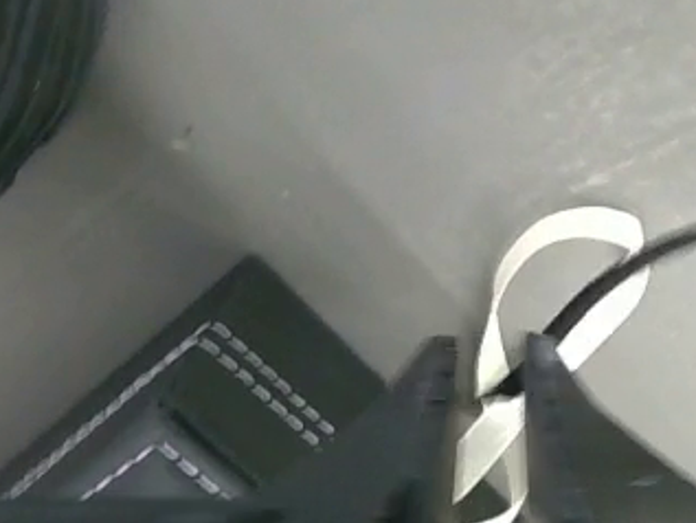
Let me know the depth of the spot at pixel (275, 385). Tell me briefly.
It's about 0.195m away.
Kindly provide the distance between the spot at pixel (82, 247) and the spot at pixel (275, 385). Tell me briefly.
Roughly 0.074m in a straight line.
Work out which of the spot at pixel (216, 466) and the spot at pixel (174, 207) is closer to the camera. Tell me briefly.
The spot at pixel (216, 466) is nearer the lens.
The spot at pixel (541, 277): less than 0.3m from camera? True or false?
true
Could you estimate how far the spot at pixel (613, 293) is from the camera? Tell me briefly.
I'd estimate 0.224m.
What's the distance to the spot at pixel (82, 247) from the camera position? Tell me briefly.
Depth: 0.237m.
